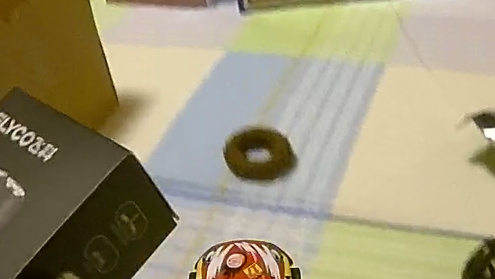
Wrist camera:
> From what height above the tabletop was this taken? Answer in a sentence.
The camera is at 27.9 cm.
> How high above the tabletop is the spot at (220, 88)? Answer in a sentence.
Its height is 0.0 cm.
